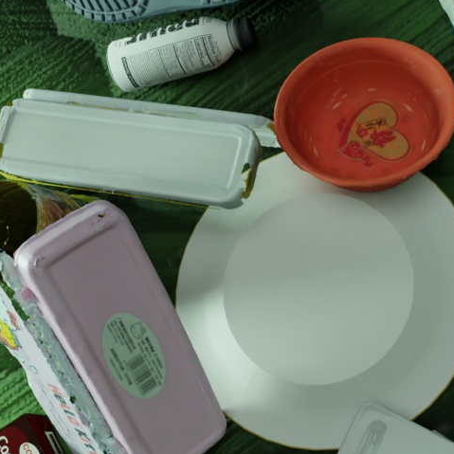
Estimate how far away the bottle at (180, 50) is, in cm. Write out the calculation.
Opposite edges: (108, 70), (253, 30)
Physical size ≈ 11.9 cm
Size in pixels = √((253 - 108)² + (70 - 30)²) = 150 px
Focal length ≈ 870 px
Distance = focal length × physical size / size in pixels = 870 × 11.9 / 150 = 69.0 cm
